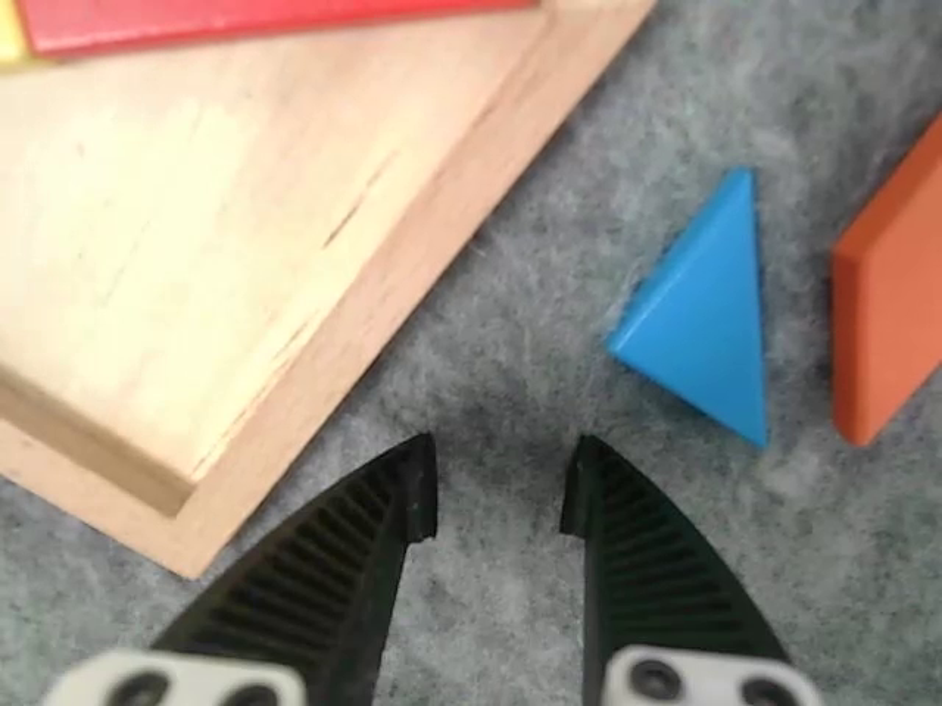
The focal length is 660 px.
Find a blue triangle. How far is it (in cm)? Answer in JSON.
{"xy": [688, 331], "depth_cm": 10.6}
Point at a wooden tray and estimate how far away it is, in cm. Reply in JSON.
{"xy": [230, 216], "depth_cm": 10.4}
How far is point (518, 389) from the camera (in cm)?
11.8
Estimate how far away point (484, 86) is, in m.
0.099
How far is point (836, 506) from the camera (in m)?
0.130
